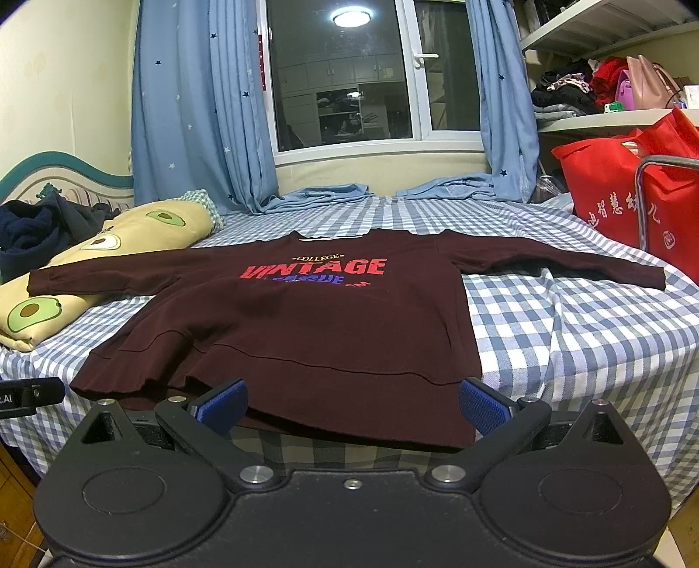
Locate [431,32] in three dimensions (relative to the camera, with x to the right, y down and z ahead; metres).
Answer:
(0.445, -1.545, 1.356)

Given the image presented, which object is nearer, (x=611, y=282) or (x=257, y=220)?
(x=611, y=282)

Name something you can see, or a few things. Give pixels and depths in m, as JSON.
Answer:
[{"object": "red bag", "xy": [612, 192], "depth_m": 0.545}, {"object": "sweatshirt", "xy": [305, 323], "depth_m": 0.326}]

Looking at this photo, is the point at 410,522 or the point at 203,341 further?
the point at 203,341

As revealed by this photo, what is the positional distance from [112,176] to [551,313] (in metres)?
2.100

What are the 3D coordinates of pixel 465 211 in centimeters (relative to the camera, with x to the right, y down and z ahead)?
(38.8, -31.6, 106.9)

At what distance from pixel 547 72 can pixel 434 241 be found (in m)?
1.384

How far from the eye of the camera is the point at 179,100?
1.438m

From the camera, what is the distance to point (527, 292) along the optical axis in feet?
1.363

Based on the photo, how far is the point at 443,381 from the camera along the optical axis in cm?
23.7

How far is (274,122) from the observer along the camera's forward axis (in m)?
1.644

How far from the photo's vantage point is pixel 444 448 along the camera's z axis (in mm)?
188

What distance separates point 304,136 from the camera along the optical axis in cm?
169.3

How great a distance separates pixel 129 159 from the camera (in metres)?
1.541

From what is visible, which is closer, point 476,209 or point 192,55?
point 476,209

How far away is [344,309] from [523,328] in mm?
202

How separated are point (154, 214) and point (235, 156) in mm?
710

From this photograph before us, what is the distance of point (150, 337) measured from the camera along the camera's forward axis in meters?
0.303
